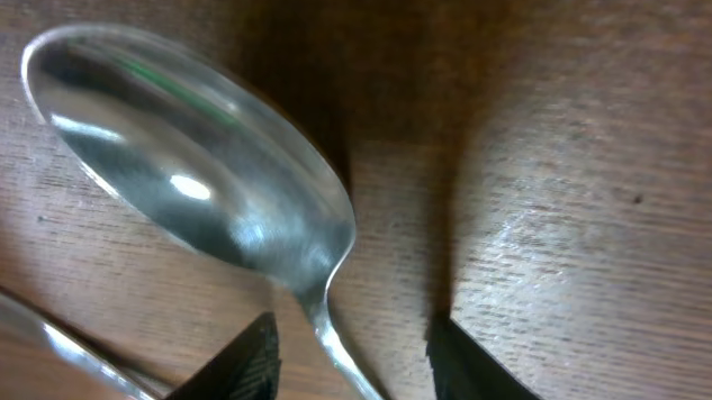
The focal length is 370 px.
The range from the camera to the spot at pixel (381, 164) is 7.1 cm.
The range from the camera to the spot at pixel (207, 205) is 7.3 cm.
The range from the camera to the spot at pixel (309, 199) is 7.1 cm.
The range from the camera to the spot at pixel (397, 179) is 7.3 cm.
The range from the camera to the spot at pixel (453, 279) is 8.6 cm.
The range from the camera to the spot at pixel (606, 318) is 8.7 cm.
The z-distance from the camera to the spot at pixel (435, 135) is 6.6 cm.
